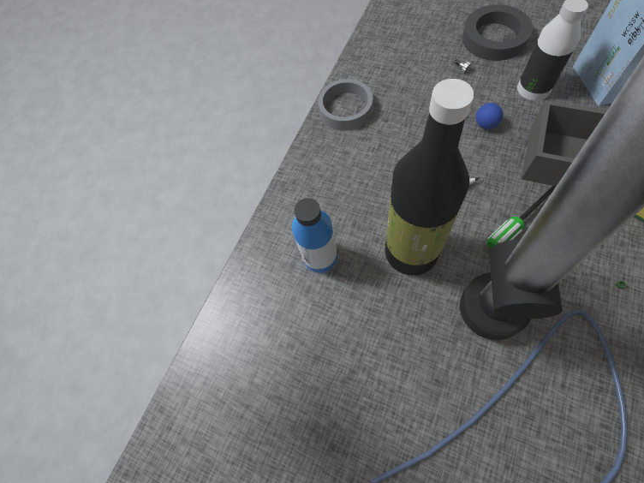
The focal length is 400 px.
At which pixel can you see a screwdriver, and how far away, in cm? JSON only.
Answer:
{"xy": [515, 223], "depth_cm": 55.0}

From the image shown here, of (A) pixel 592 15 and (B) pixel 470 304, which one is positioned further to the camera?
(A) pixel 592 15

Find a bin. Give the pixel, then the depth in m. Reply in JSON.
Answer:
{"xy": [558, 140], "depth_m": 0.621}

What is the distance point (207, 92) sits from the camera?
1.861 m

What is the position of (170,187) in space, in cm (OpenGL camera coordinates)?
(-62.9, 22.6, -165.7)

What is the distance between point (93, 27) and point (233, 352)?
2.346 meters

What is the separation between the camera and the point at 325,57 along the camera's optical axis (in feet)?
6.150

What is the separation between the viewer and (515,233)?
1.800 ft

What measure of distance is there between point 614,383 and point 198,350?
52.1 cm

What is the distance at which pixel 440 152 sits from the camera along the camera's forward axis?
34.2cm

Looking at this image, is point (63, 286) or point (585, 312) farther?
point (63, 286)

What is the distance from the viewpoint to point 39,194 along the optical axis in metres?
1.710

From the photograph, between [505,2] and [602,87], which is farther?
[505,2]

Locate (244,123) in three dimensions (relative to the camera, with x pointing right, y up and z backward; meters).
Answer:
(-0.342, 0.519, -1.758)

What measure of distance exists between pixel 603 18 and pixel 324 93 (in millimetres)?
429

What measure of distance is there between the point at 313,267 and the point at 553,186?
0.364 meters

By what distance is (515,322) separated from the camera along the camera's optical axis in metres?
0.484

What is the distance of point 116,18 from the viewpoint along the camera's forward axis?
2.157m

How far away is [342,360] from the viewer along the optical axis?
52.0 cm
